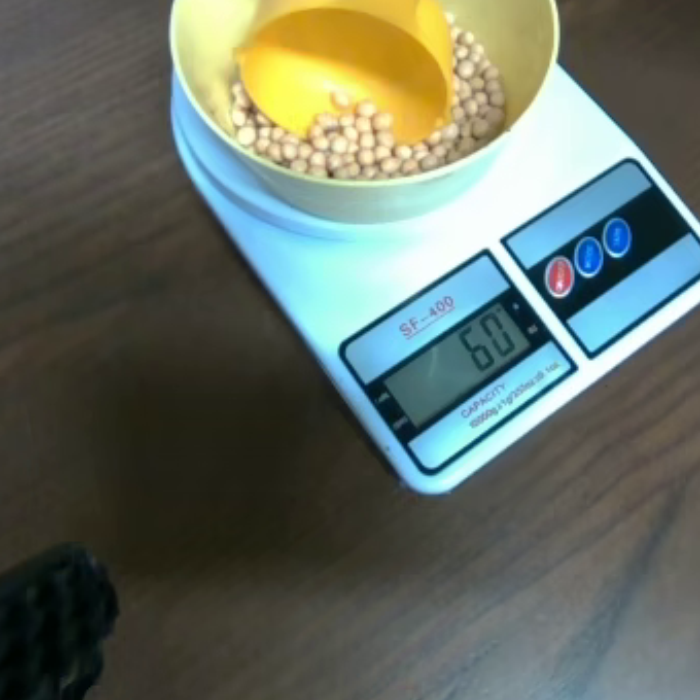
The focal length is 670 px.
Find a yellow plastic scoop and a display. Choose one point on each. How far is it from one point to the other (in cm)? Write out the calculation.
Yellow plastic scoop: at (346, 36), depth ~ 21.3 cm
Display: at (484, 344), depth ~ 23.9 cm
Difference in the image plane ~ 10.9 cm
Depth difference = 23.9 - 21.3 = 2.6 cm
Distance = sqrt(difference in the image plane**2 + depth difference**2) = sqrt(10.9**2 + 2.6**2) = 11.2 cm
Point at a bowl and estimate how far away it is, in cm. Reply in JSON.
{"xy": [530, 42], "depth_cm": 22.3}
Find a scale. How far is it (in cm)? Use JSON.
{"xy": [466, 309], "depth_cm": 24.1}
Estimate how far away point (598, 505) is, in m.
0.24
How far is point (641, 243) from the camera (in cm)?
25.6
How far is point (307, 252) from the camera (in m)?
0.24
